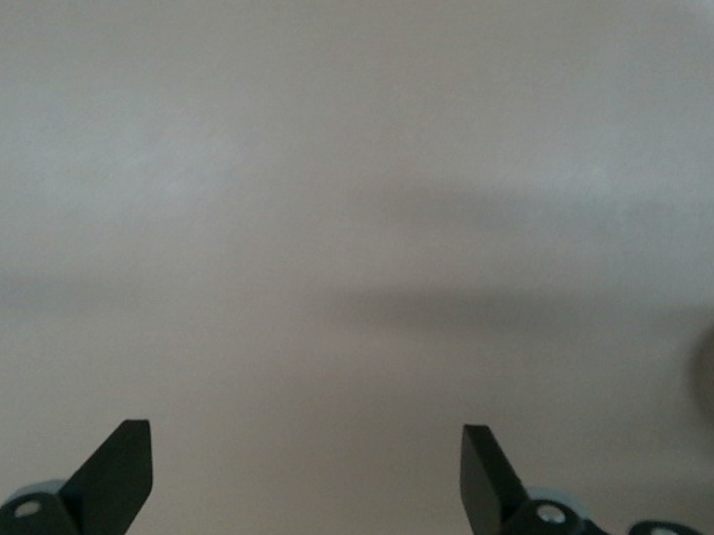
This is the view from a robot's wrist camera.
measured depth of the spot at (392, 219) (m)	0.45
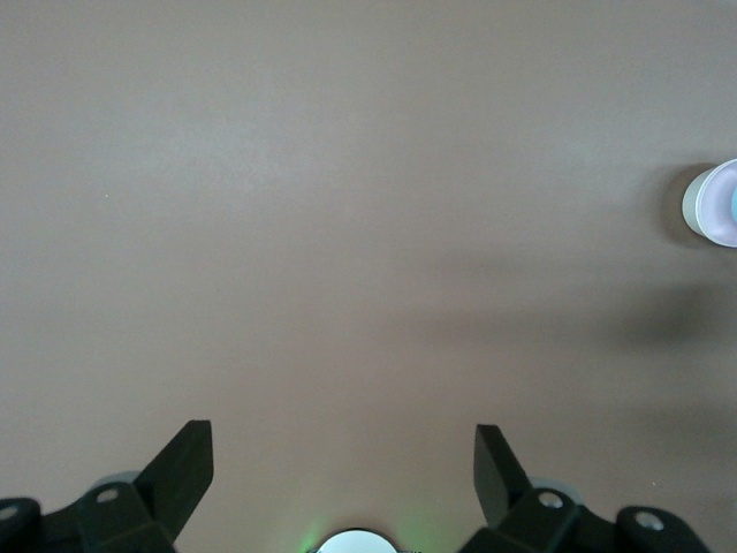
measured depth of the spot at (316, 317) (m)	0.67
